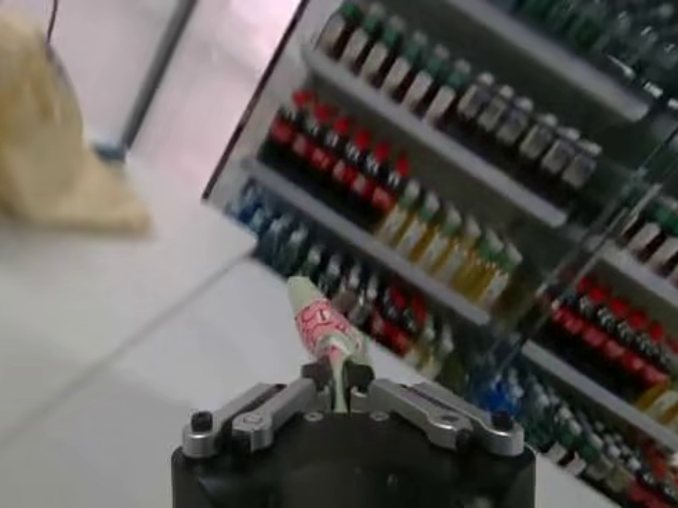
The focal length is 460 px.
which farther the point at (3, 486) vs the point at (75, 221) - The point at (75, 221).
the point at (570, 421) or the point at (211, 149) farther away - The point at (211, 149).
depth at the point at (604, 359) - 1.42 metres.
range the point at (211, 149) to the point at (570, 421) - 1.70 metres.
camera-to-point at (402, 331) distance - 1.43 metres.
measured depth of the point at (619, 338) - 1.39 metres.
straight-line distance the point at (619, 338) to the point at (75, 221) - 1.48 metres.
